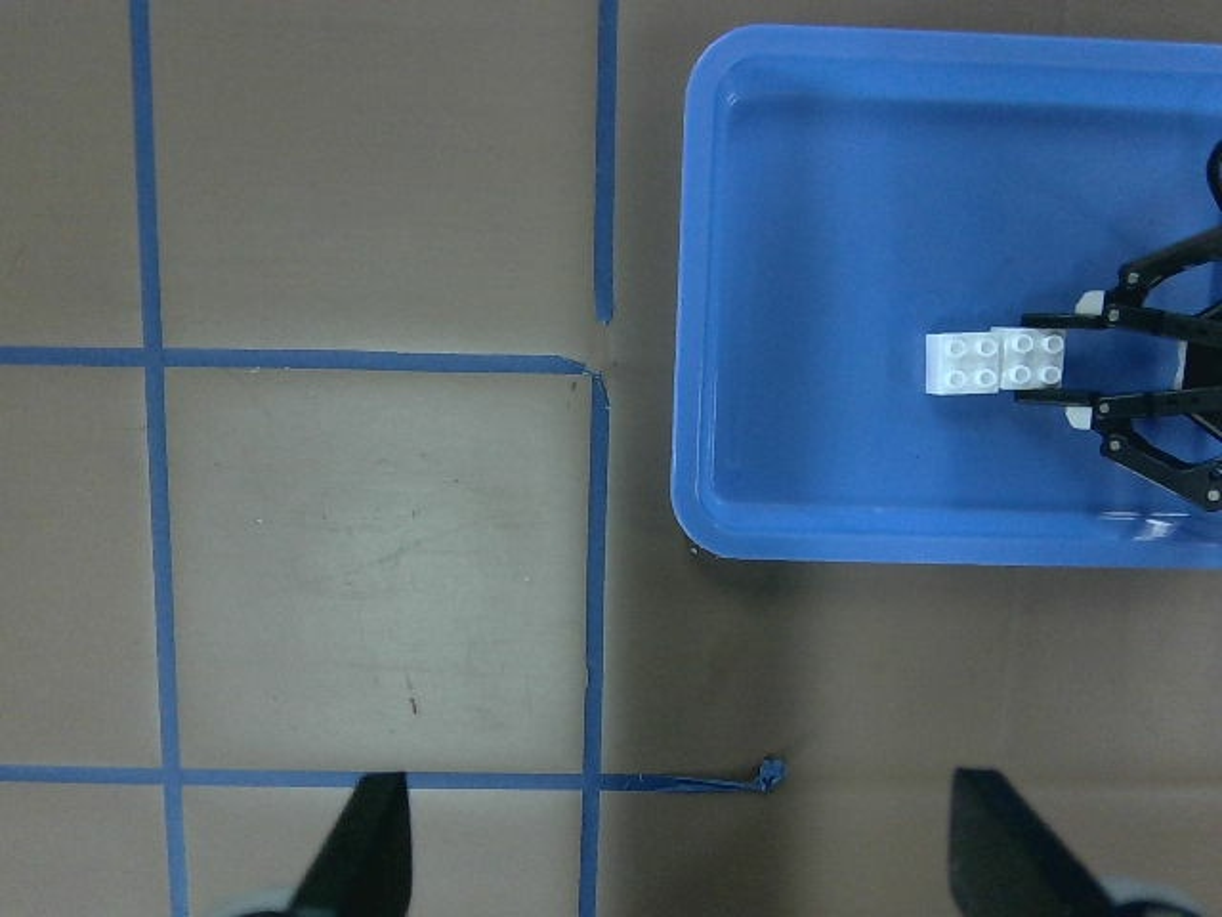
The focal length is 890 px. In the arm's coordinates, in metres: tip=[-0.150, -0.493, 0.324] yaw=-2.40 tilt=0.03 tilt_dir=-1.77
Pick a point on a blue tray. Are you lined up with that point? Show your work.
Blue tray: at (892, 186)
Going straight down, the gripper lands at: (627, 511)
Offset right in the image ≈ 0.145 m
Offset up in the image ≈ 0.170 m
Image right, in the arm's axes = (cos(yaw), sin(yaw)) = (cos(-2.40), sin(-2.40)) = (-0.737, -0.675)
Image up, in the arm's axes = (-sin(yaw), cos(yaw)) = (0.675, -0.737)
Move = offset right × image right + offset up × image up = 0.145 × (-0.737, -0.675) + 0.170 × (0.675, -0.737) = (0.008, -0.223) m
Goal = tip + move = (-0.150, -0.493) + (0.008, -0.223) = (-0.142, -0.716) m
Distance to move = √(0.008² + (-0.223)²) = 0.223 m
Lined up (within 0.02 m)? 0.223 ≥ 0.02, so no
